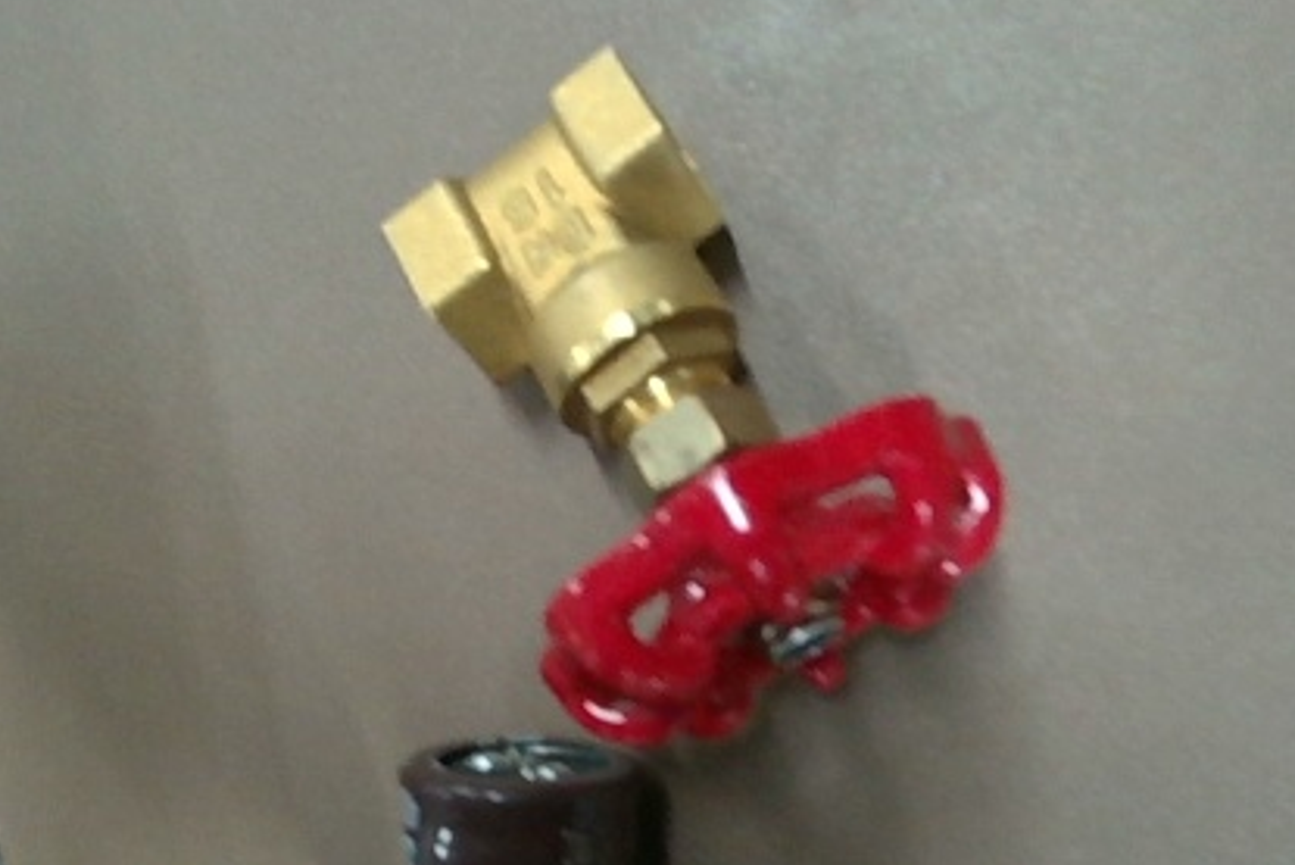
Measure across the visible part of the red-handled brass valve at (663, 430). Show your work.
Actual size ≈ 6.9 cm
Endpoints: (466, 181), (840, 654)
Apparent size = √((840 − 466)² + (654 − 181)²) = 603 px
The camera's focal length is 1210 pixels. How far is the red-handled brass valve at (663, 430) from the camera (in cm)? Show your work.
Depth = focal length × actual size ÷ apparent size = 1210 × 6.9 ÷ 603 = 13.8 cm
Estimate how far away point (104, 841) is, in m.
0.184
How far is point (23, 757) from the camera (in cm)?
18.7
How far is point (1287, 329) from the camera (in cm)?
13.6
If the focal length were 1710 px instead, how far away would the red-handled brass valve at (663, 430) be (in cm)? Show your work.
Depth = focal length × actual size ÷ apparent size = 1710 × 6.9 ÷ 603 = 19.6 cm
